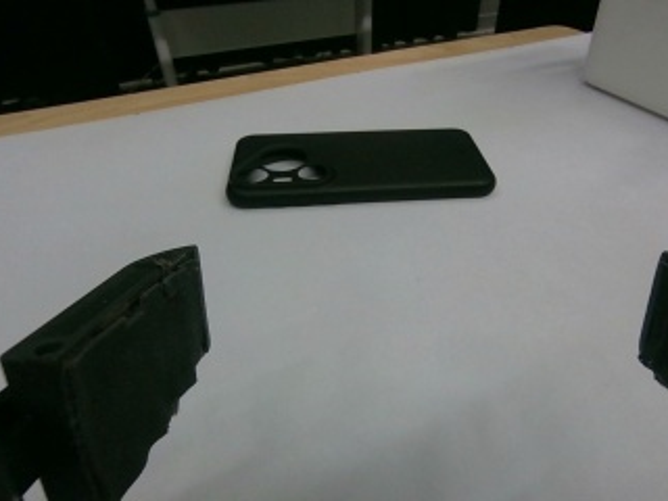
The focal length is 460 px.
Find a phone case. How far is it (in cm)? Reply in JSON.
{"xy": [374, 165], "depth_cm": 28.9}
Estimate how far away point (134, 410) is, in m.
0.068
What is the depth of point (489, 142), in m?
0.340
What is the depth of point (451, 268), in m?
0.234
